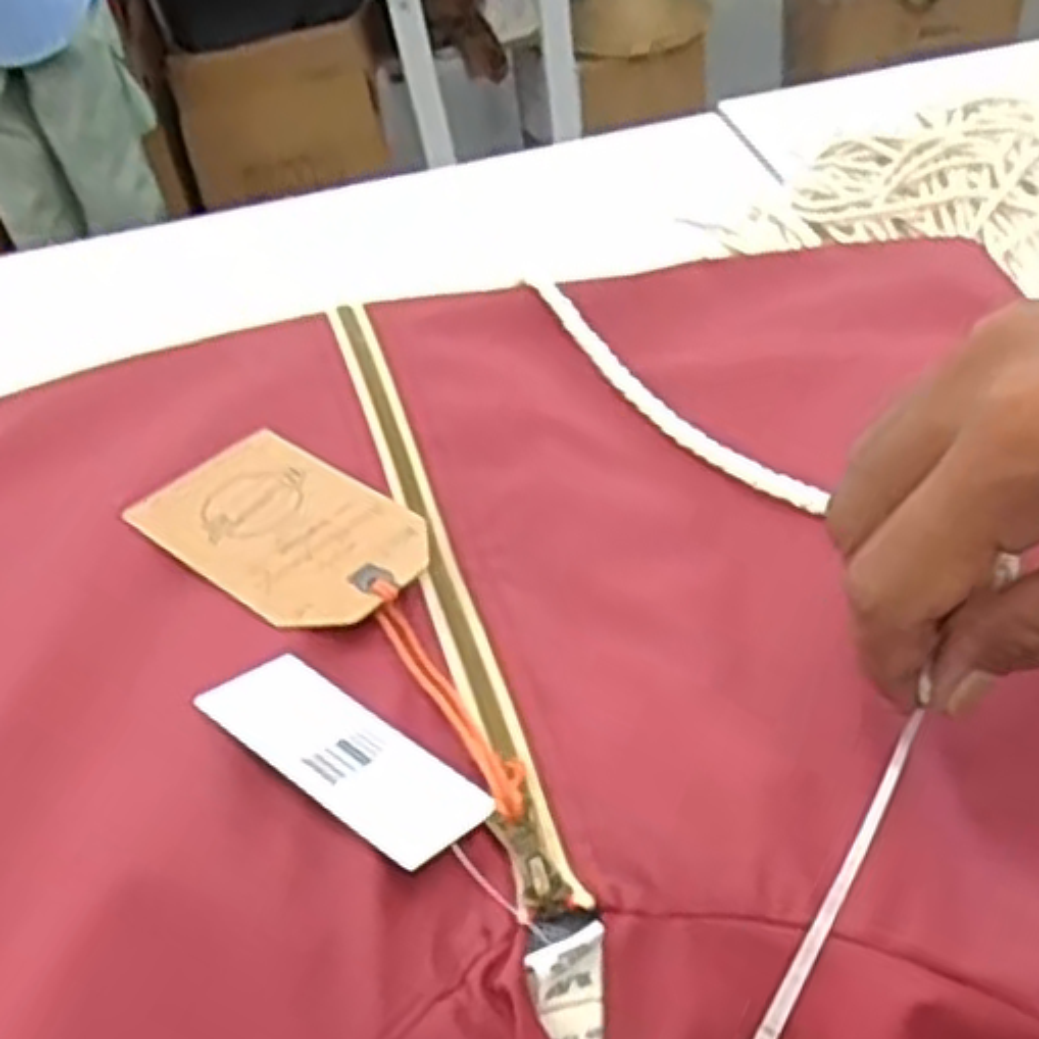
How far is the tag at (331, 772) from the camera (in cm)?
32.5
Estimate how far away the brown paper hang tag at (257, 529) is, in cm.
39.2
